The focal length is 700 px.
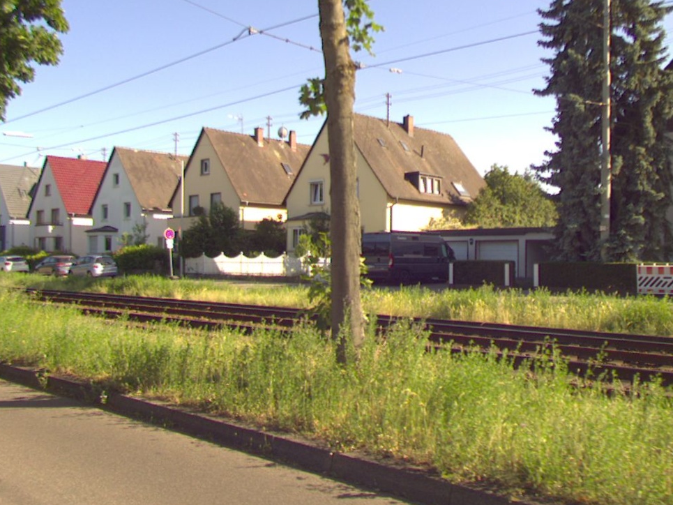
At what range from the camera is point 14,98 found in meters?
13.8

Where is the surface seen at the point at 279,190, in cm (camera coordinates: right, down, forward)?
(-425, -460, 5288)

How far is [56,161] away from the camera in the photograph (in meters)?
72.4

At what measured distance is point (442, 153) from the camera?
48.4 m

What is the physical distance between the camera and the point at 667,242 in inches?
997

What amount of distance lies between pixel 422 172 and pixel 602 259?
20.7 m

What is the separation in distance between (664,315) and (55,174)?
68.2 m

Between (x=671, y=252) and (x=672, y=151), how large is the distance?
12.1 feet

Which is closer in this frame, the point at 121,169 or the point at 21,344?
the point at 21,344

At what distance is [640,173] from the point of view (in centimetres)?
2482

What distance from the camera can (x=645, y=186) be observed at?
24.6 m

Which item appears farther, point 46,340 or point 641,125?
point 641,125

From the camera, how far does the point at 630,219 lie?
24395 millimetres

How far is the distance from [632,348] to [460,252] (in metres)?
25.2

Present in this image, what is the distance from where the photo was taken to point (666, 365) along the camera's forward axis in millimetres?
9395

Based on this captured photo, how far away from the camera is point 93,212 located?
213 ft

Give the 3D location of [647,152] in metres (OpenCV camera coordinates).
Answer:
(11.64, -3.64, 25.27)

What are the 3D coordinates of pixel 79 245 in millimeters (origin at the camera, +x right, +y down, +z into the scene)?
(-24819, -719, 69516)

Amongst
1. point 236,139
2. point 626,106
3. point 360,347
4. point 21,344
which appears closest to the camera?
point 21,344

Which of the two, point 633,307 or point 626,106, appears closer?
point 633,307

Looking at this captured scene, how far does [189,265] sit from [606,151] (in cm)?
2658

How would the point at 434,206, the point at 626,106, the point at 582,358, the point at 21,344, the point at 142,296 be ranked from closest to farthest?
the point at 21,344 → the point at 582,358 → the point at 142,296 → the point at 626,106 → the point at 434,206

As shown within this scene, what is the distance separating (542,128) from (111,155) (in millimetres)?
44484
